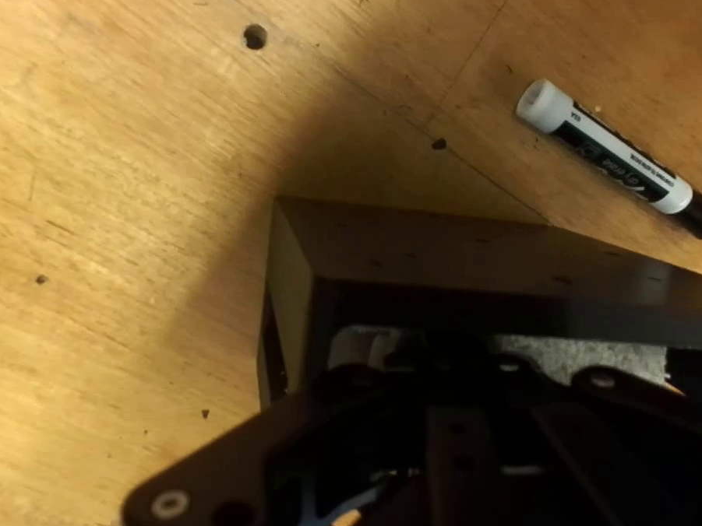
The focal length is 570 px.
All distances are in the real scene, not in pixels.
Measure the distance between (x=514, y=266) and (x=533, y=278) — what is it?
0.01m

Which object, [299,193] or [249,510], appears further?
[299,193]

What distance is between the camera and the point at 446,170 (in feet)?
0.85

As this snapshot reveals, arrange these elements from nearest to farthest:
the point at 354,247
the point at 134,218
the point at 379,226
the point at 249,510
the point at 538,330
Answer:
1. the point at 249,510
2. the point at 538,330
3. the point at 354,247
4. the point at 379,226
5. the point at 134,218

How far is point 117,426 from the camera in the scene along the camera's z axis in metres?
0.26

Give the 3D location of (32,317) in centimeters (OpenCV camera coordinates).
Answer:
(-13.5, 2.3, 24.0)

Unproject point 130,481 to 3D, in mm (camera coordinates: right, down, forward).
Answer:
(-104, 103, 266)

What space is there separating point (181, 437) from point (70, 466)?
0.05 m

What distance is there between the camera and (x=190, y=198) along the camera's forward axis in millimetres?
240

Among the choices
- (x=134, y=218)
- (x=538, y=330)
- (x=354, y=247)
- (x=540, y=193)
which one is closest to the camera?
(x=538, y=330)

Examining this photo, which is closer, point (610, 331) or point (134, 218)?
point (610, 331)

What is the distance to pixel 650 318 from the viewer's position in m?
0.14

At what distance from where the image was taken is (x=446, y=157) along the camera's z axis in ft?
0.84

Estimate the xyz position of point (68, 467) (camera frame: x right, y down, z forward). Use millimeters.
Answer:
(-129, 94, 259)

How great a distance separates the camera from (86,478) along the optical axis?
26.2 centimetres

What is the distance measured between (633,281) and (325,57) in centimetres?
14.7

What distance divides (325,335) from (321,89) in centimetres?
14.8

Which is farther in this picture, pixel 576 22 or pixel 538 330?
pixel 576 22

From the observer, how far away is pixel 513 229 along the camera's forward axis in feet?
0.79

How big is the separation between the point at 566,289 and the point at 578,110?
134 millimetres

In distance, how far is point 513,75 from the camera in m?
0.25

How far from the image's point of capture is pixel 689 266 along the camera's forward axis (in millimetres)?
295

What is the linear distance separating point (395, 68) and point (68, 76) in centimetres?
13.1
